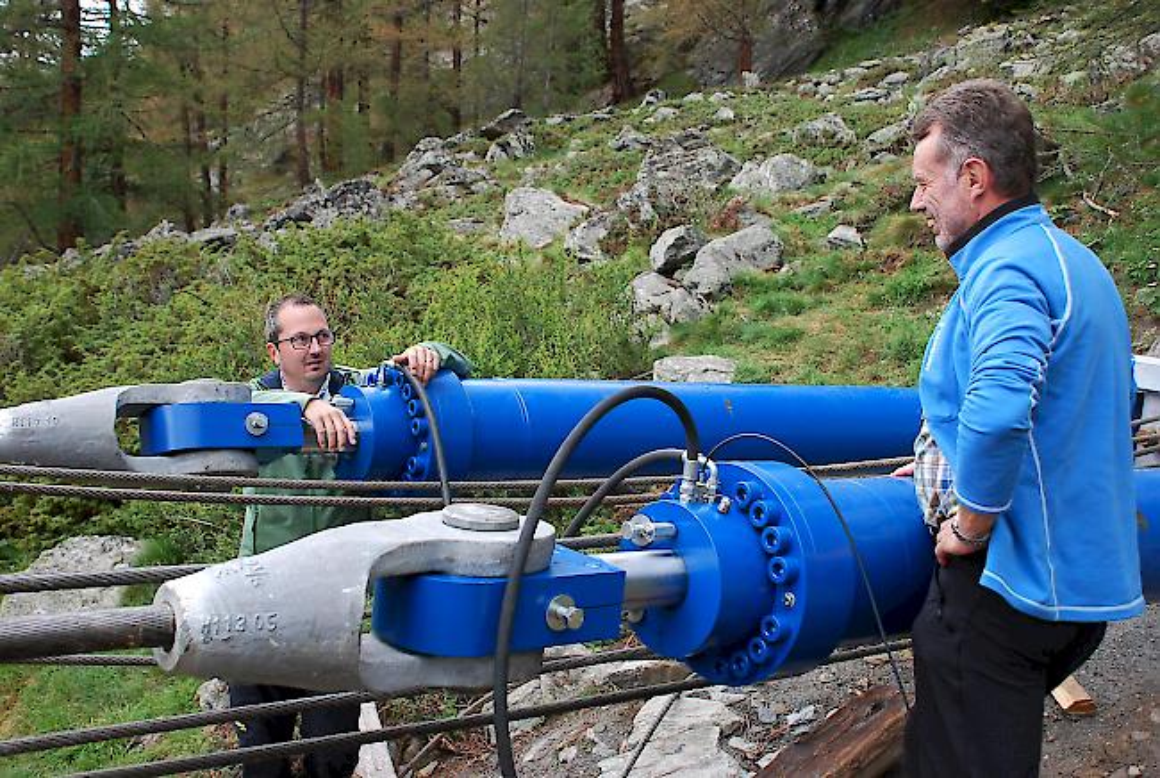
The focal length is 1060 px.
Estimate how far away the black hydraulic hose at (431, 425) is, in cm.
231.8
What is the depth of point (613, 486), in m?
1.68
